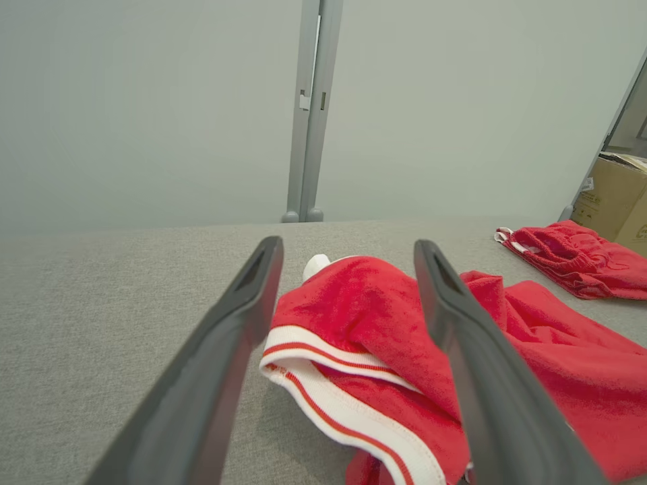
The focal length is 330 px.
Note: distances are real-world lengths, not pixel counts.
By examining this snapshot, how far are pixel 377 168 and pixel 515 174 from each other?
1.305 ft

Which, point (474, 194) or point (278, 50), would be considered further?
point (474, 194)

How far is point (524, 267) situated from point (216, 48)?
0.493m

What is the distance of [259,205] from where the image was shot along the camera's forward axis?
0.618 m

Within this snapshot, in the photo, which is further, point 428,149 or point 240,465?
point 428,149

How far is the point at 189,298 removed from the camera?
0.255m

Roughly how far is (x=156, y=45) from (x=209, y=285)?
13.94 inches

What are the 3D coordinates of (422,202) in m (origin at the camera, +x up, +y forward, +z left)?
(0.092, 0.747, -0.225)

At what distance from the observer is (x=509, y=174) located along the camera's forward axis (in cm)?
79.4

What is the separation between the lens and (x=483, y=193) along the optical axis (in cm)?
80.0

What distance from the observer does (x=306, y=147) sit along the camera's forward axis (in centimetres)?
59.3

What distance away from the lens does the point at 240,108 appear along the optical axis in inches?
20.12

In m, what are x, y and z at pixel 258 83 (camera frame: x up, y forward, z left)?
(0.243, 0.501, 0.100)

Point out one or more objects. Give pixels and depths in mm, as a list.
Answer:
- grey metal post (310, 107): 555 mm
- cardboard box (639, 203): 847 mm
- pale matte wall (109, 102): 437 mm

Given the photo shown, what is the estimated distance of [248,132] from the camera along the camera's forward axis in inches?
21.13

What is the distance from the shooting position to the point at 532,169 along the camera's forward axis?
0.811 metres

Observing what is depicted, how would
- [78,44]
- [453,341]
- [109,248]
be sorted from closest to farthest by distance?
1. [453,341]
2. [109,248]
3. [78,44]

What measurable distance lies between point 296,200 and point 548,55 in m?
0.603
